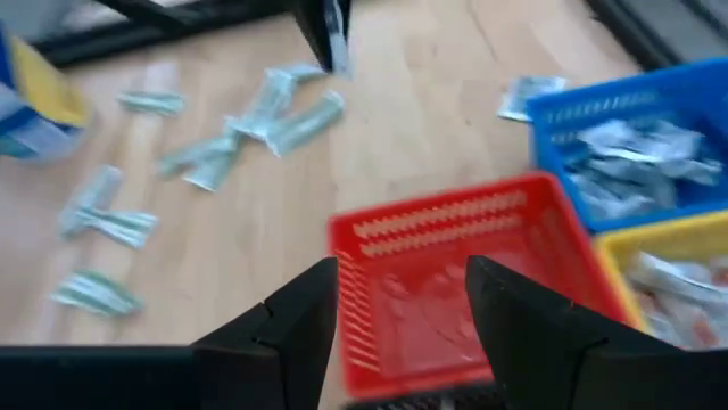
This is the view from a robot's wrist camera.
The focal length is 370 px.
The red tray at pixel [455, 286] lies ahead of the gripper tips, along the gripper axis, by 13.3 cm.
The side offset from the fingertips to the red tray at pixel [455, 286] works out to 5.4 cm right.
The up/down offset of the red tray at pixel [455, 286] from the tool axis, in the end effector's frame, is 9.0 cm down.
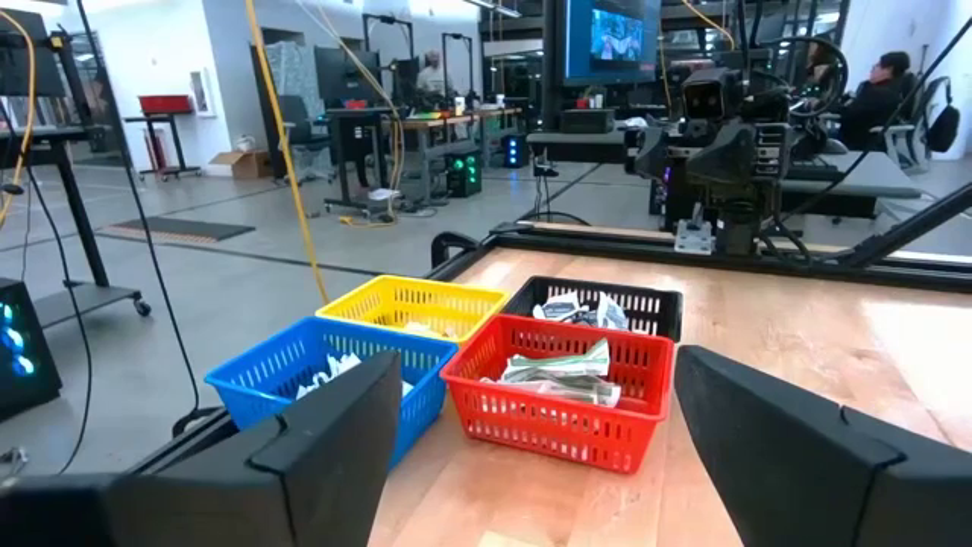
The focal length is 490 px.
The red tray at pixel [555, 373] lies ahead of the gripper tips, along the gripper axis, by 22.1 cm.
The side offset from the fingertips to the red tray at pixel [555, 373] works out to 3.7 cm right.
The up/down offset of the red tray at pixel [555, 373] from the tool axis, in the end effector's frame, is 13.4 cm down.
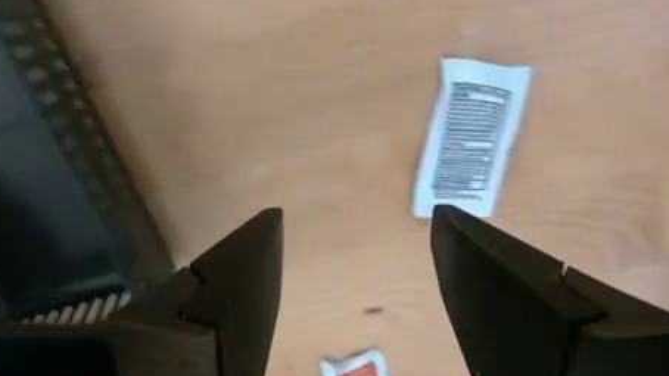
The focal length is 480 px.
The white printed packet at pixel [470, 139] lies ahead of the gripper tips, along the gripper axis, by 7.4 cm.
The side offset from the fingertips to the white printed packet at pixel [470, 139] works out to 5.1 cm right.
